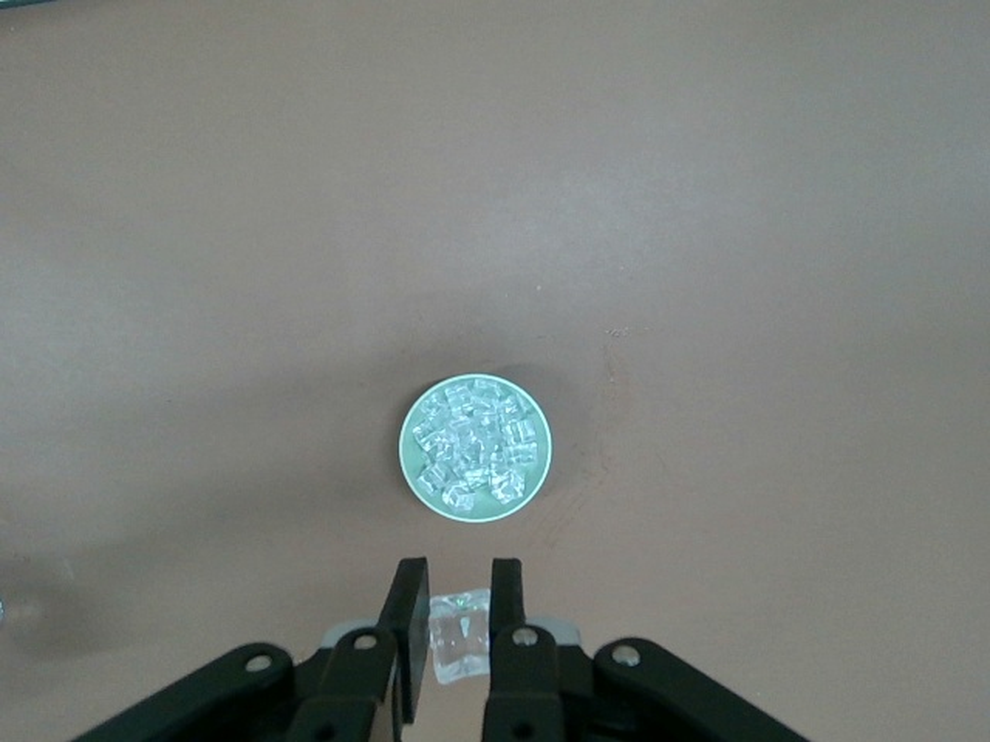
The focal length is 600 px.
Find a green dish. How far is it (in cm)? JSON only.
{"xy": [407, 449], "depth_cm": 53.3}
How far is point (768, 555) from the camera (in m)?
0.604
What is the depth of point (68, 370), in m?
0.561
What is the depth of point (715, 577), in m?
0.606
